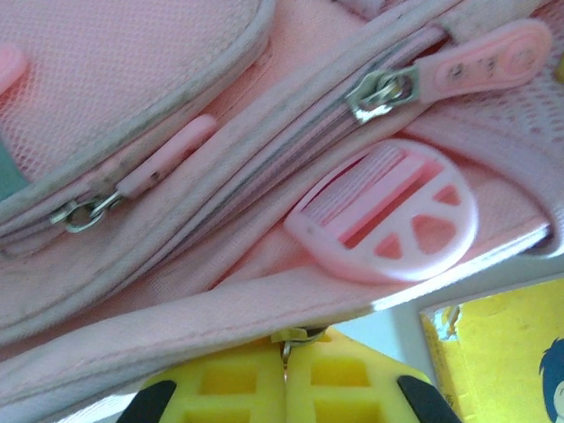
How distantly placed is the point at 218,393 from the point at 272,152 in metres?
0.046

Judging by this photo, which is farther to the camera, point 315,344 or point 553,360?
point 553,360

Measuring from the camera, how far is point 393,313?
0.174 meters

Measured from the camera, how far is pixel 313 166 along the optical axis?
0.234 feet

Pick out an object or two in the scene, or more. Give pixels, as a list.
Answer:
- pocket zips (379, 92)

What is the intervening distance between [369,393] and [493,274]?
0.494 feet

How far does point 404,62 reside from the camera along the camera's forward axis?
67 mm

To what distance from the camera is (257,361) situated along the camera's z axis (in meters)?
0.071

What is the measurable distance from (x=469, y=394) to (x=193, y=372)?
147mm

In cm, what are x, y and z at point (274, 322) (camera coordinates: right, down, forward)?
(-0.1, 1.9, 5.9)

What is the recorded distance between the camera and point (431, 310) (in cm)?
16.8

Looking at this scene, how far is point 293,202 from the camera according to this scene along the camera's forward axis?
0.071 m

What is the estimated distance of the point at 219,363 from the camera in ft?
0.230

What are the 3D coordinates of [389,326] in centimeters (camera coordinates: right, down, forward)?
(5.3, 5.6, 17.3)

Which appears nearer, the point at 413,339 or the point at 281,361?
the point at 281,361

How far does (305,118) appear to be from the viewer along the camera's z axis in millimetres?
68

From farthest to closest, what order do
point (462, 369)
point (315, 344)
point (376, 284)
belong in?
point (462, 369)
point (315, 344)
point (376, 284)
